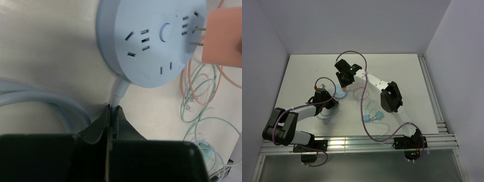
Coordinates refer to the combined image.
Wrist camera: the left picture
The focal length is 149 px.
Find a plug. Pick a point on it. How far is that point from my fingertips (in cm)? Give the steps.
Where the fingertips would meet: pixel (114, 109), depth: about 14.9 cm
Plug: pixel (223, 36), depth: about 10.7 cm
Forward = object depth - fingertip depth = 10.7 - 14.9 = -4.2 cm
Right of the fingertips: about 8.1 cm
Down from the fingertips: about -5.8 cm
Straight-line distance = sqrt(forward^2 + right^2 + down^2) = sqrt((-4.2)^2 + 8.1^2 + (-5.8)^2) = 10.8 cm
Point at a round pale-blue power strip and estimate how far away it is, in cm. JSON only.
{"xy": [151, 38], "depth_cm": 11.7}
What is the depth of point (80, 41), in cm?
11.6
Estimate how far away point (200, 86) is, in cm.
26.1
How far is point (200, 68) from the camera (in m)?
0.236
